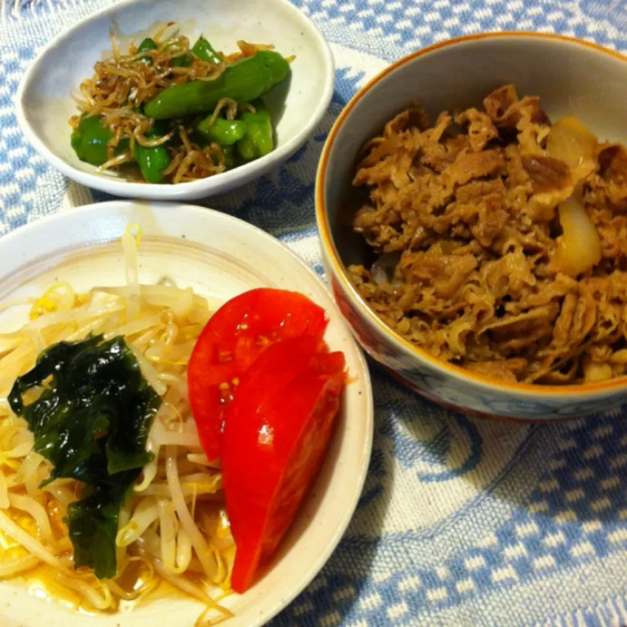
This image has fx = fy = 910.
Question: Give your best guess for how wide the sliced onion at x=577, y=240 is.
Answer: 1.2 centimeters

Question: How wide do my fingers need to spread to hold the tomato wedge at x=277, y=444?
Answer: 2.7 centimeters

Question: What's the span of the tomato wedge at x=277, y=444 along its longest direction?
Answer: 7.1 centimeters

Question: Let me know the depth of the tomato wedge at x=277, y=444.
Answer: 23.9 centimeters

